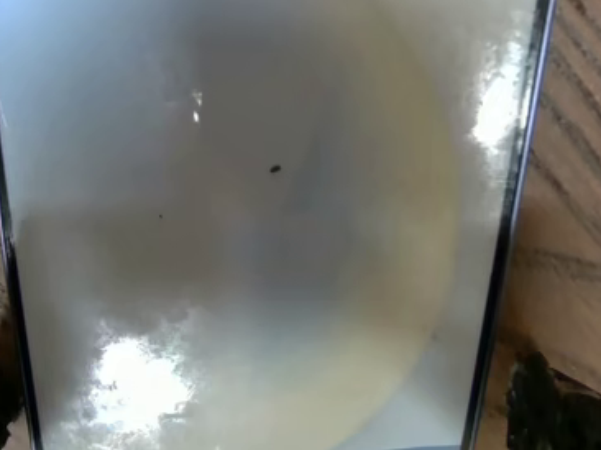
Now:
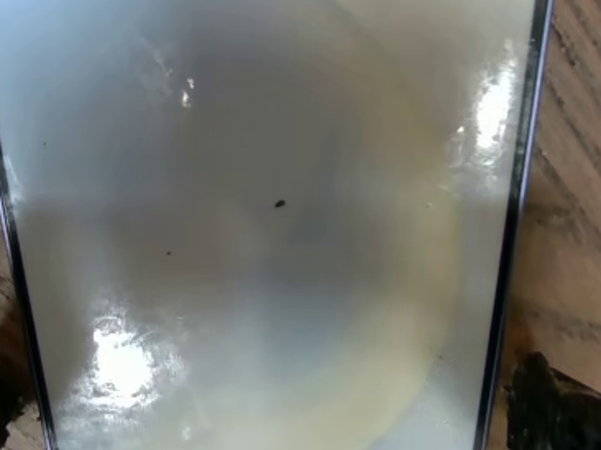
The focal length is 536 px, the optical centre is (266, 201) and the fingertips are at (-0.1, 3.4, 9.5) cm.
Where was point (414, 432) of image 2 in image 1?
[404, 416]
